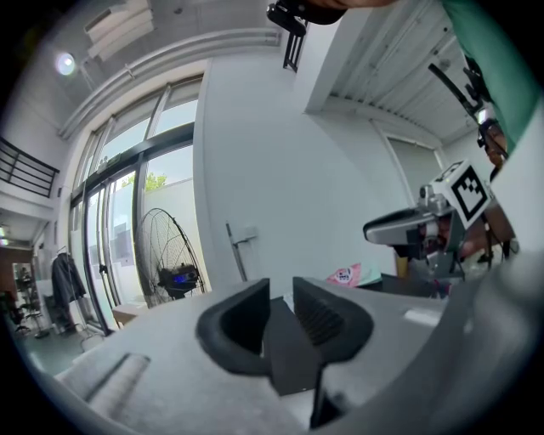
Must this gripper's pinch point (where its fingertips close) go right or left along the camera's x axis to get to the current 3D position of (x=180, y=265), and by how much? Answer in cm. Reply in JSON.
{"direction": "left", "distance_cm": 56.7}

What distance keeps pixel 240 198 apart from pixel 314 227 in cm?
59.6

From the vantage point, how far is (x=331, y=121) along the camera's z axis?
118.2 centimetres

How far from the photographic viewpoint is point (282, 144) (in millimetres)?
1045

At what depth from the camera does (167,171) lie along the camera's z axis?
117.2cm

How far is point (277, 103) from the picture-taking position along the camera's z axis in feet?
3.740

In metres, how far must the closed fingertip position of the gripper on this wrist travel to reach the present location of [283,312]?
0.490

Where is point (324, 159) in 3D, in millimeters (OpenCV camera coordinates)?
(435, -512, 1069)

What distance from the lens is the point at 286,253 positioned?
35.24 inches

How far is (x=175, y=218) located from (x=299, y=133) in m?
1.473

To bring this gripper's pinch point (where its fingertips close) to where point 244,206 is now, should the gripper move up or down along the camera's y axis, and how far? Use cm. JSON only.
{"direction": "up", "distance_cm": 11.7}

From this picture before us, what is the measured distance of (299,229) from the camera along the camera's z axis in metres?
0.935

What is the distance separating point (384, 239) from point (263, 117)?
4.563 ft

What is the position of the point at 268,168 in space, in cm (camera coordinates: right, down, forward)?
(-6.5, -37.6, 98.8)

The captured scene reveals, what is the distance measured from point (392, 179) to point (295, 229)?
1330 millimetres

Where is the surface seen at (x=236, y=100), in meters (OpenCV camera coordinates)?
(-0.433, -1.261, 1.090)

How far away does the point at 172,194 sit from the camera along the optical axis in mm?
1131

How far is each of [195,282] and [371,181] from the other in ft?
5.521

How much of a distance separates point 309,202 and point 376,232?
0.832 meters

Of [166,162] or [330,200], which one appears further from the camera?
[166,162]

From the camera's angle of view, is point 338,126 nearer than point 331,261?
No

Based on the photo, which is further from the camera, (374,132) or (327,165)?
(374,132)

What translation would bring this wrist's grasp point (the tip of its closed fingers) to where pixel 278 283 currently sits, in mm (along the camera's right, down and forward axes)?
(7, 431, 742)

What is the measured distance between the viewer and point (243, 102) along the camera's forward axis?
3.589 ft

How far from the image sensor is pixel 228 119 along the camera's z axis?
3.391 ft
